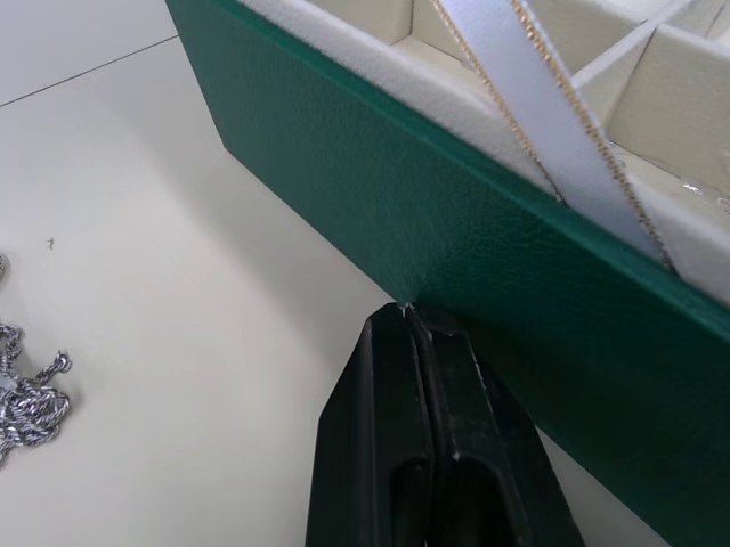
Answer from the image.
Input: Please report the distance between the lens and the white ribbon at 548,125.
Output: 5.6 cm
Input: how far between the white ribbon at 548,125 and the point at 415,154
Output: 2.0 cm
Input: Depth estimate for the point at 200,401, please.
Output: 10.3 cm
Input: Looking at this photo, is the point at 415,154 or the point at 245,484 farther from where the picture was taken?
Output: the point at 245,484
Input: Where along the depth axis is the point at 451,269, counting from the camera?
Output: 7.7 cm
